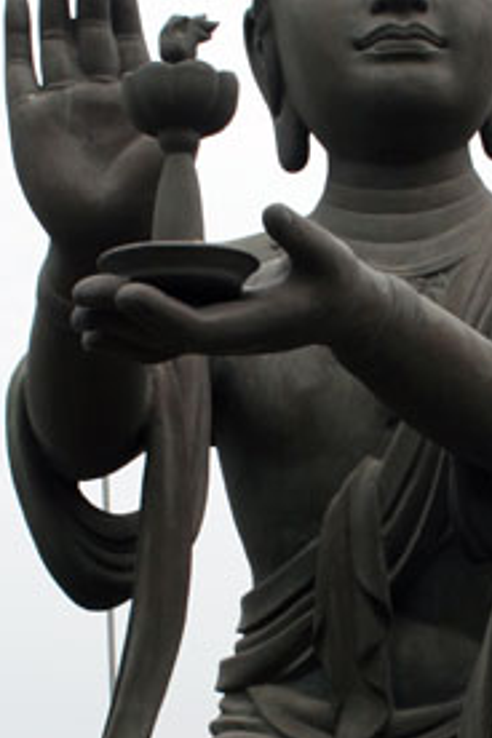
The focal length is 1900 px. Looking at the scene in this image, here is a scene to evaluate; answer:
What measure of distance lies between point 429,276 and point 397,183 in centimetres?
29

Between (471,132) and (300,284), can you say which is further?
(471,132)

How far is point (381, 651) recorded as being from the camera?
3.64 meters

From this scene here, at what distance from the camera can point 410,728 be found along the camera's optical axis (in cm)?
360

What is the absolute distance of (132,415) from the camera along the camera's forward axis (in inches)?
149

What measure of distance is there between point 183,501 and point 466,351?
2.29ft

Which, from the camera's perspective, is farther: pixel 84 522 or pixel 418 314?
pixel 84 522

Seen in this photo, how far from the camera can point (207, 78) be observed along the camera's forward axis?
11.1 feet

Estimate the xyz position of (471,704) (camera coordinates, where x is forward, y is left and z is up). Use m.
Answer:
(3.32, -0.40, -0.59)

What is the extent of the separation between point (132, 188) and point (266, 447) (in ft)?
2.17

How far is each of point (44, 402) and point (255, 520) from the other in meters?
0.52

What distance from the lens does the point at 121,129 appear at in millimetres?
3642

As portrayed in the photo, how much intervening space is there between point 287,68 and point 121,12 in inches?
21.2

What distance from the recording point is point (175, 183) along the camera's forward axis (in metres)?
3.43

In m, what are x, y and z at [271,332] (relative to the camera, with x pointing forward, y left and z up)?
(3.08, -0.04, 0.06)

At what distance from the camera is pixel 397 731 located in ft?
11.8

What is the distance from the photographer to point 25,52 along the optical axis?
379 cm

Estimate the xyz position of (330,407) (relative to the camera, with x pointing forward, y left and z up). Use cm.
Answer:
(389, -17, -8)

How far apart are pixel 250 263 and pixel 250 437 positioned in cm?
91

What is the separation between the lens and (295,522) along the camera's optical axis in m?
3.91

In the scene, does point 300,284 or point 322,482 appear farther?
point 322,482
